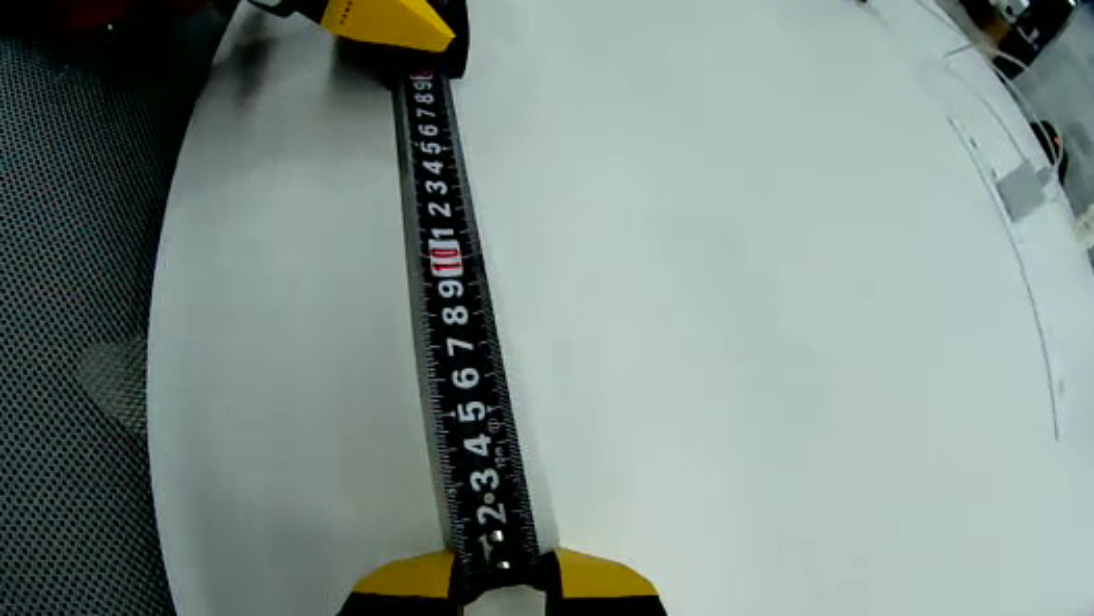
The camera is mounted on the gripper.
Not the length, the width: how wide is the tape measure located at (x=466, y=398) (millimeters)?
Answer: 22 mm wide.
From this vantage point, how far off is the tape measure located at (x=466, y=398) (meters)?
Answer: Estimated at 0.119 m.
